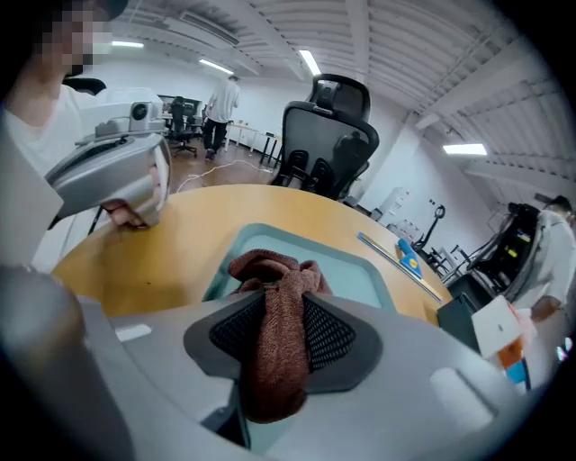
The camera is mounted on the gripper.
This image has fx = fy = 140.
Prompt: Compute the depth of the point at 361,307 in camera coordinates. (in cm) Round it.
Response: 7 cm

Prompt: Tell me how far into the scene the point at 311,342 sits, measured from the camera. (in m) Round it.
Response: 0.08 m

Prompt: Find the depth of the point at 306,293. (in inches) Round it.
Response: 4 in

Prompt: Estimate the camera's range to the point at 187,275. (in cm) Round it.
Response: 11 cm

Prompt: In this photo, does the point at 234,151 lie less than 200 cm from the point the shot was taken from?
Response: No

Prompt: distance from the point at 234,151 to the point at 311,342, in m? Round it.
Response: 4.71 m

